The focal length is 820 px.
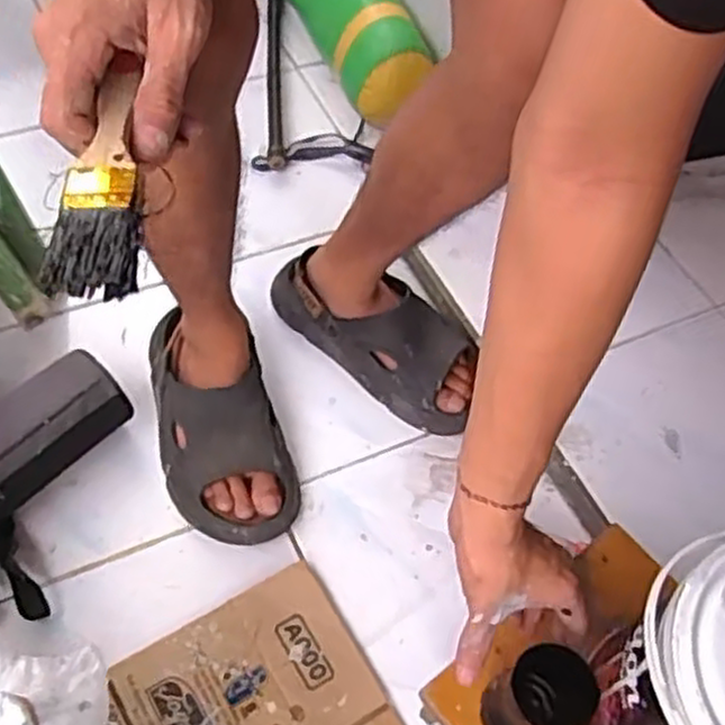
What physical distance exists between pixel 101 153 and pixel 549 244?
21.3 cm

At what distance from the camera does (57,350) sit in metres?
0.946

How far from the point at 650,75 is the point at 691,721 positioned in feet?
1.126

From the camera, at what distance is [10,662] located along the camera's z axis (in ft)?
1.468

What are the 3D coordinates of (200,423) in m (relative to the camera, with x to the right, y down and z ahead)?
(-0.163, 0.061, 0.823)

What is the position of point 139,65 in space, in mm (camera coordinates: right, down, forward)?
(-103, -138, 387)

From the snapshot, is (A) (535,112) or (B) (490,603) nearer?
(A) (535,112)

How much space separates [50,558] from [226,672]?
0.203m

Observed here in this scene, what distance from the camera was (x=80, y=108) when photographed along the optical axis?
0.362m

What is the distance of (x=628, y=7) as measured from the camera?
0.329m

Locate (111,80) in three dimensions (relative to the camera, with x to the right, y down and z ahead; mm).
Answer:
(-115, -129, 382)

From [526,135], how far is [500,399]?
0.148 meters

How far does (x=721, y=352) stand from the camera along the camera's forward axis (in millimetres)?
964

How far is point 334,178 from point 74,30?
29.76 inches

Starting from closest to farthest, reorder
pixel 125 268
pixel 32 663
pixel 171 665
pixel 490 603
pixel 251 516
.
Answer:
pixel 125 268 < pixel 32 663 < pixel 490 603 < pixel 171 665 < pixel 251 516

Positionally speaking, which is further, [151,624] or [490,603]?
[151,624]

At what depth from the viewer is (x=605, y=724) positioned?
567 millimetres

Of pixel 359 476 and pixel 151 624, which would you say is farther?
pixel 359 476

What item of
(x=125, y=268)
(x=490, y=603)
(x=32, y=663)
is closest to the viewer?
(x=125, y=268)

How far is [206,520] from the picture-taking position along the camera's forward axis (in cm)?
79.7

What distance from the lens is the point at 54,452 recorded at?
769 millimetres

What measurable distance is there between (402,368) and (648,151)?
53.3 centimetres

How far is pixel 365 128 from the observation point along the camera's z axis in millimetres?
1133
